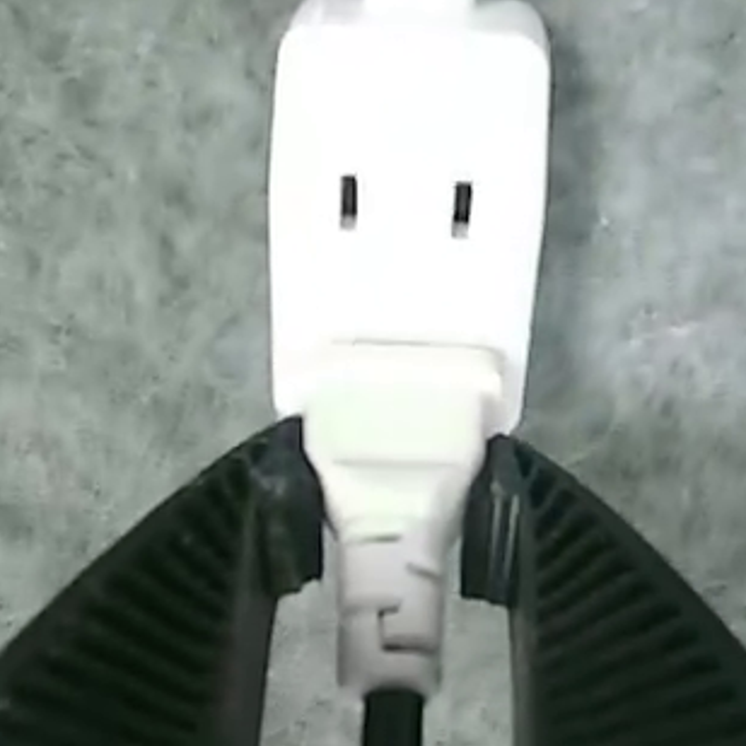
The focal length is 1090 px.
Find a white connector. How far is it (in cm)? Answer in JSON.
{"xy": [414, 80], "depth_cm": 11.3}
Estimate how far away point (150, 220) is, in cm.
14.2
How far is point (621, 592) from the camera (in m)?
0.10
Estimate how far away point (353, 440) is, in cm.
12.3
